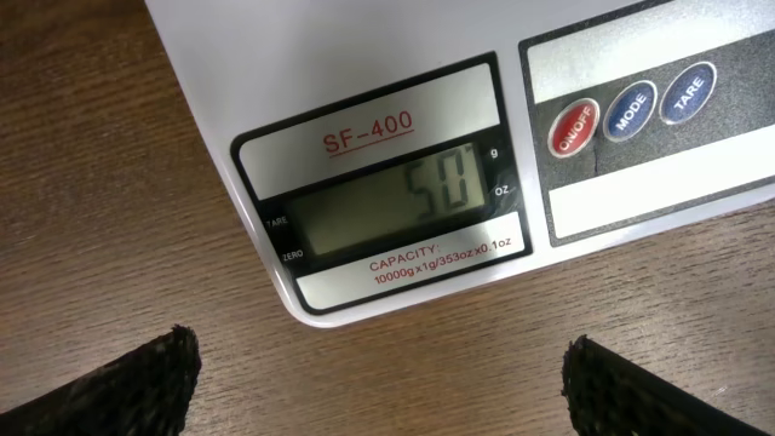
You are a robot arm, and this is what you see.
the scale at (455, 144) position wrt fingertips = Right: 0.018 m, up: 0.045 m, forward: 0.027 m.
